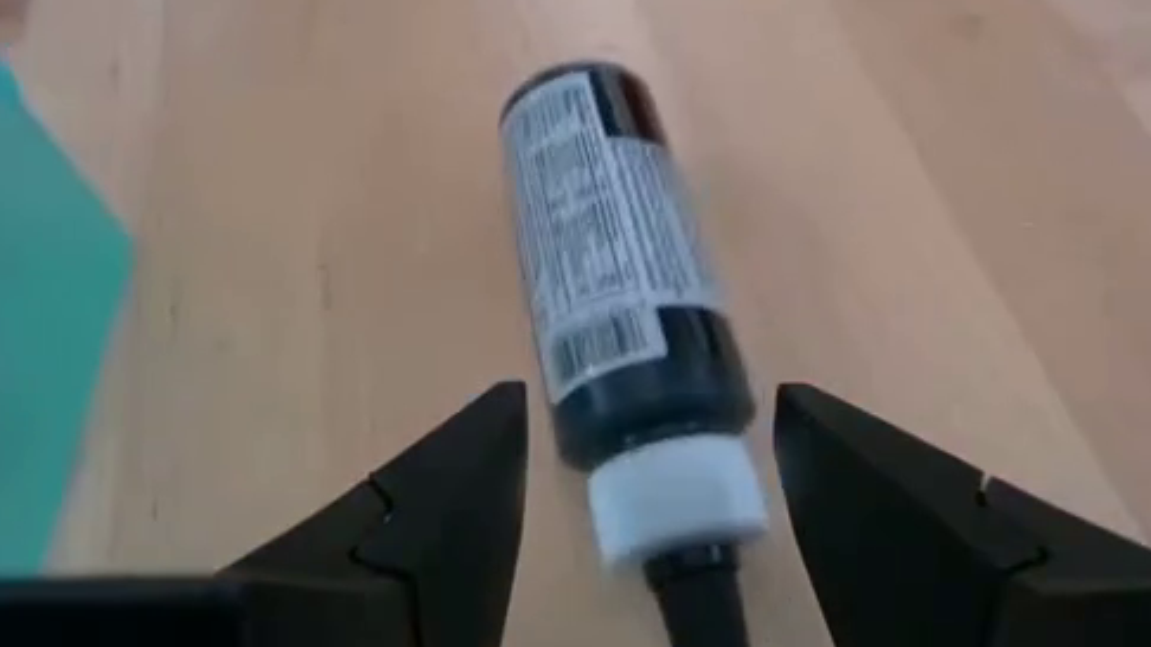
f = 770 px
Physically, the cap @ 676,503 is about 26 millimetres in length.
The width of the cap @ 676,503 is 15 millimetres.
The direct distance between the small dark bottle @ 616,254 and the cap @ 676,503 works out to 41 millimetres.
